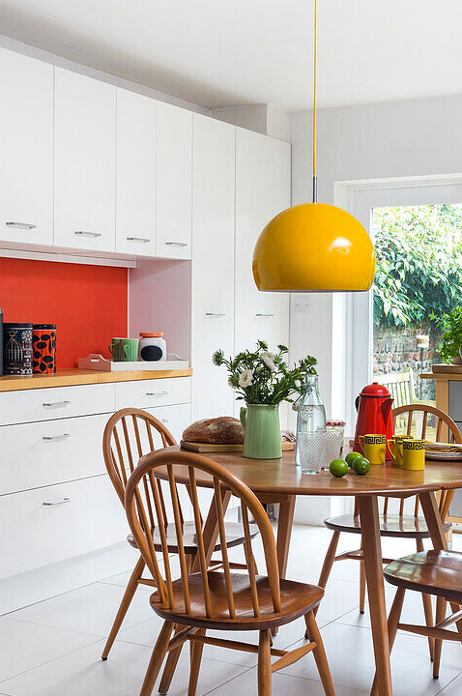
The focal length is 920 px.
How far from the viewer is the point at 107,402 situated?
13.8 ft

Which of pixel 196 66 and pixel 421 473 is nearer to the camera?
pixel 421 473

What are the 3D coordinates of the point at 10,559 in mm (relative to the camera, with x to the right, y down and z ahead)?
(-886, 847, 3670)

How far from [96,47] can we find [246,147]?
3.70 feet

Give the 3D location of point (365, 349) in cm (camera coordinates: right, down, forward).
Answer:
(84, 1, 568)

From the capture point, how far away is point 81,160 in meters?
4.04

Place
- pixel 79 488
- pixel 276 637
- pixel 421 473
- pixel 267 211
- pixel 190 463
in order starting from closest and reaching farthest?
1. pixel 190 463
2. pixel 421 473
3. pixel 276 637
4. pixel 79 488
5. pixel 267 211

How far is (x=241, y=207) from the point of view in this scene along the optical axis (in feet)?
16.9

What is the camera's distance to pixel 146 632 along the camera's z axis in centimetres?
349

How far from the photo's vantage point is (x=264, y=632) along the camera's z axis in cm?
237

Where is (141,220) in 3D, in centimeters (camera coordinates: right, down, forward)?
(-43, -61, 444)

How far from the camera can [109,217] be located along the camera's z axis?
4230mm

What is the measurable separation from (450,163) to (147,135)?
1.77 metres

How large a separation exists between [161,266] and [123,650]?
7.18 feet

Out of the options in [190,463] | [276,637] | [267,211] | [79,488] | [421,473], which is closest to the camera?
[190,463]

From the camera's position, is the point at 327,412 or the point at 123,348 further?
the point at 327,412

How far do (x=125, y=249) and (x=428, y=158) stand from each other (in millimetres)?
1928

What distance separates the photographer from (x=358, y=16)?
12.7 feet

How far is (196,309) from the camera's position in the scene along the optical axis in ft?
15.8

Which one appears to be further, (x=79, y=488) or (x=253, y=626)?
(x=79, y=488)

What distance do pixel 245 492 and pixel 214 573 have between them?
709 mm

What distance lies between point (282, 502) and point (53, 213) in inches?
65.0

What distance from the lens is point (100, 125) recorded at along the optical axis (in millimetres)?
4150
